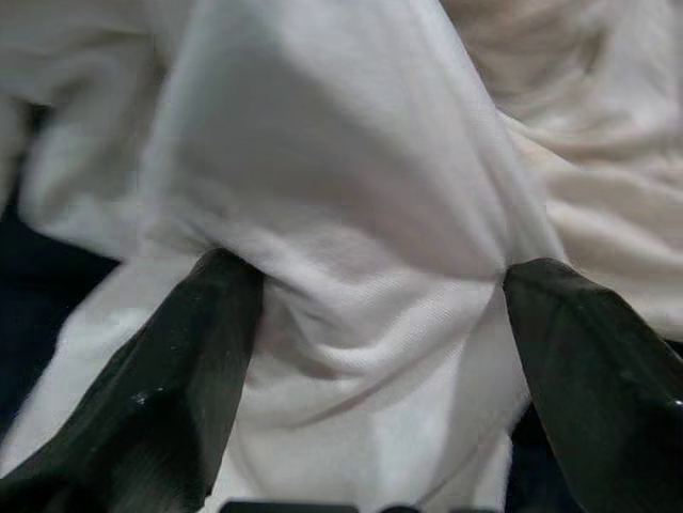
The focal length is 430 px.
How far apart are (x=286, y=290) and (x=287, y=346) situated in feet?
0.057

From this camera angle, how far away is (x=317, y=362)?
100 mm

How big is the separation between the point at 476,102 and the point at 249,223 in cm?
5.0

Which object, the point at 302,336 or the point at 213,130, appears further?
the point at 302,336

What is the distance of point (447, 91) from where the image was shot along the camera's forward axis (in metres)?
0.082

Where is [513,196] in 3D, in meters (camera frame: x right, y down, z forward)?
(0.036, -0.012, 0.091)

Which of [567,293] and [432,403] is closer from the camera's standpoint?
[567,293]

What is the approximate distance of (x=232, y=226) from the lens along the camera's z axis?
0.268ft

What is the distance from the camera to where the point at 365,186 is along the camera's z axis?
0.083m

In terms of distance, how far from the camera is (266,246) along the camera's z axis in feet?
0.264

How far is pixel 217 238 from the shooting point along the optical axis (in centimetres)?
8.4

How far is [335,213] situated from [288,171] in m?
0.012

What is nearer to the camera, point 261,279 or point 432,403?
point 261,279

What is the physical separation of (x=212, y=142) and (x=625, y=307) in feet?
0.240

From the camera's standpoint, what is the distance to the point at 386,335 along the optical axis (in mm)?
98

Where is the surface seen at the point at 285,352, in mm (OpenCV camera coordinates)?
(-12, 22, 99)

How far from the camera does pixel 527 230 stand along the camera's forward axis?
0.094m

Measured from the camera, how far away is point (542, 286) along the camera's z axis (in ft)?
0.270

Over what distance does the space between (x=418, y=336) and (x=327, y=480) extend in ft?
0.140

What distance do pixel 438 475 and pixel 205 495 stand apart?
0.217 ft

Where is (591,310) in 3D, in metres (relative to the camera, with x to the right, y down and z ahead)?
(0.040, 0.009, 0.070)
